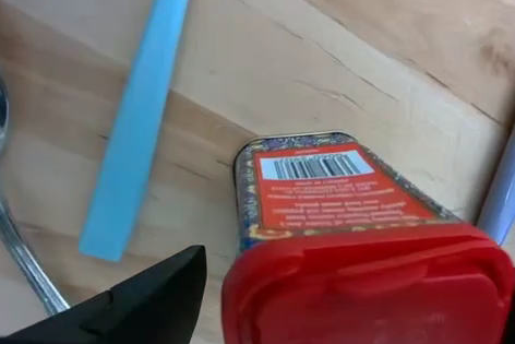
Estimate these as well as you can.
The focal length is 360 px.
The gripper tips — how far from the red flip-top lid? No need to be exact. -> Around 2 inches
